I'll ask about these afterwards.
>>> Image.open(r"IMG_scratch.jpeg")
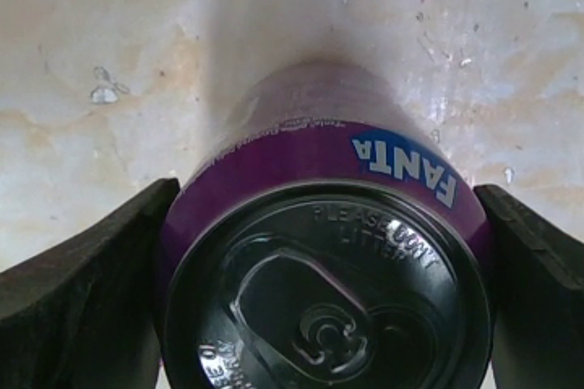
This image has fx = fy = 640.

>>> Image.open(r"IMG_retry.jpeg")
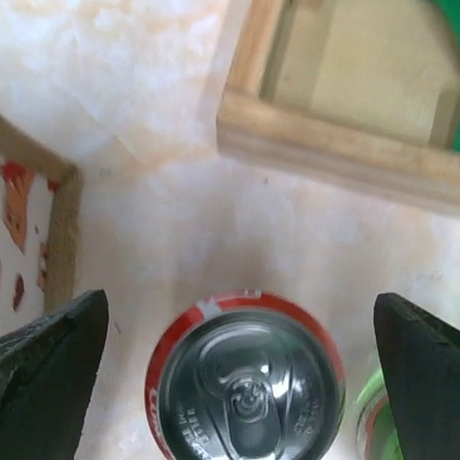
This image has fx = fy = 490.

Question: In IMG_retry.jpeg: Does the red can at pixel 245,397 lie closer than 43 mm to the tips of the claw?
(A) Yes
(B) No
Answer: A

